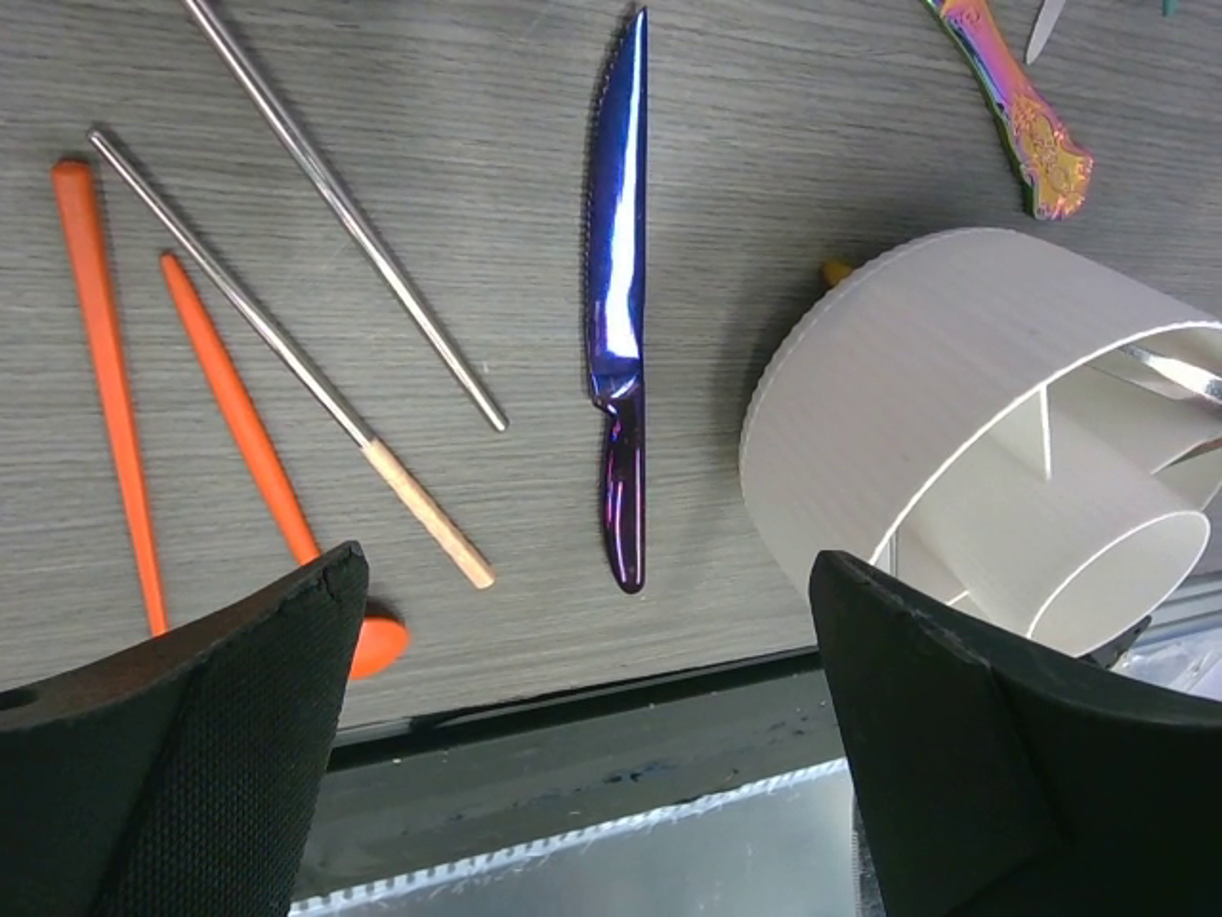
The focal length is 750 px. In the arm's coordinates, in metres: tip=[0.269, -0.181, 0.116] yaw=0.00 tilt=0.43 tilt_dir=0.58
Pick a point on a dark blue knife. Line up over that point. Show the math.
Dark blue knife: pixel (617, 142)
Where the gripper would land: (474, 329)
Offset right in the picture ≈ 0.043 m
Offset up in the picture ≈ 0.051 m
Picture right, in the arm's axes = (cos(yaw), sin(yaw)) = (cos(0.00), sin(0.00)) = (1.000, 0.000)
Picture up, in the arm's axes = (-sin(yaw), cos(yaw)) = (0.000, 1.000)
Move = offset right * picture right + offset up * picture up = 0.043 * (1.000, 0.000) + 0.051 * (0.000, 1.000) = (0.043, 0.051) m
Goal = tip + move = (0.269, -0.181) + (0.043, 0.051) = (0.312, -0.130) m
Length of the move = sqrt(0.043^2 + 0.051^2) = 0.067 m
Lined up before moving (within 0.02 m)? 0.067 >= 0.02, so no
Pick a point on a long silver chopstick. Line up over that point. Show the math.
Long silver chopstick: pixel (379, 457)
Where the gripper would land: (474, 329)
Offset right in the picture ≈ -0.035 m
Offset up in the picture ≈ -0.038 m
Picture right, in the arm's axes = (cos(yaw), sin(yaw)) = (cos(0.00), sin(0.00)) = (1.000, 0.000)
Picture up, in the arm's axes = (-sin(yaw), cos(yaw)) = (0.000, 1.000)
Move = offset right * picture right + offset up * picture up = -0.035 * (1.000, 0.000) + (-0.038) * (0.000, 1.000) = (-0.035, -0.038) m
Goal = tip + move = (0.269, -0.181) + (-0.035, -0.038) = (0.234, -0.219) m
Length of the move = sqrt((-0.035)^2 + (-0.038)^2) = 0.052 m
Lined up before moving (within 0.02 m)? 0.052 >= 0.02, so no
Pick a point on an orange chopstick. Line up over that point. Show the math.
Orange chopstick: pixel (69, 176)
Where the gripper would land: (474, 329)
Offset right in the picture ≈ -0.086 m
Offset up in the picture ≈ 0.055 m
Picture right, in the arm's axes = (cos(yaw), sin(yaw)) = (cos(0.00), sin(0.00)) = (1.000, 0.000)
Picture up, in the arm's axes = (-sin(yaw), cos(yaw)) = (0.000, 1.000)
Move = offset right * picture right + offset up * picture up = -0.086 * (1.000, 0.000) + 0.055 * (0.000, 1.000) = (-0.086, 0.055) m
Goal = tip + move = (0.269, -0.181) + (-0.086, 0.055) = (0.183, -0.126) m
Length of the move = sqrt((-0.086)^2 + 0.055^2) = 0.102 m
Lined up before moving (within 0.02 m)? 0.102 >= 0.02, so no
